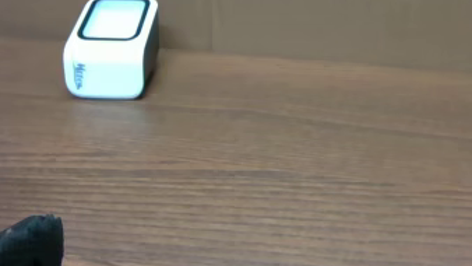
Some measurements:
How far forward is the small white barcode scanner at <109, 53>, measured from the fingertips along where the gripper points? About 38.5 centimeters.
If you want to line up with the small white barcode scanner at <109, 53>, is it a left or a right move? Left.
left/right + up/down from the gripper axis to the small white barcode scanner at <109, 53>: Left by 18.3 centimeters; down by 11.2 centimeters.
